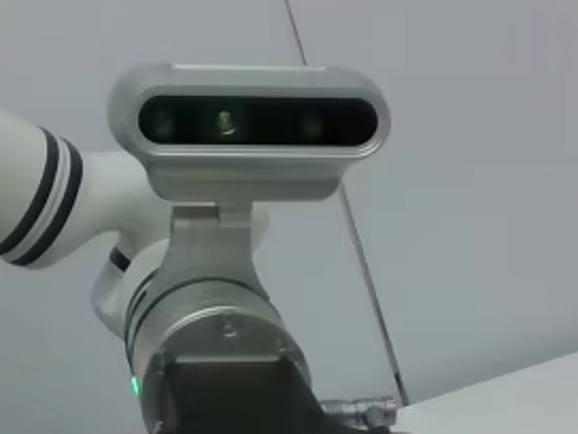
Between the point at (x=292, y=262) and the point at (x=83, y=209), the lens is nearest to the point at (x=83, y=209).
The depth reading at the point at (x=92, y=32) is 83.3 cm.
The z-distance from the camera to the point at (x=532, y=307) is 88.2 cm.
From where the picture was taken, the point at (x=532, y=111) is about 86.7 cm away.
